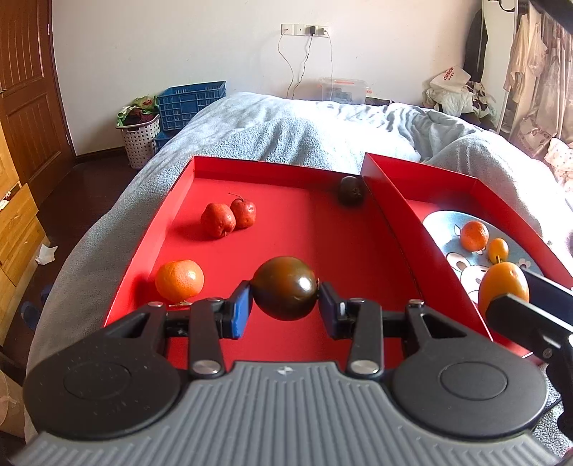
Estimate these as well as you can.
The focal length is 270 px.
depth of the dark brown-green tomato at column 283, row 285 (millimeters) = 133
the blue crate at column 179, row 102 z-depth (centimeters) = 153.8
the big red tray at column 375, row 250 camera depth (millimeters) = 289
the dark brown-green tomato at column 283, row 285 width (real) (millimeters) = 36
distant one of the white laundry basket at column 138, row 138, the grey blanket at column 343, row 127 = white laundry basket
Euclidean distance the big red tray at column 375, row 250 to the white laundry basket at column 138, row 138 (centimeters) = 175.6
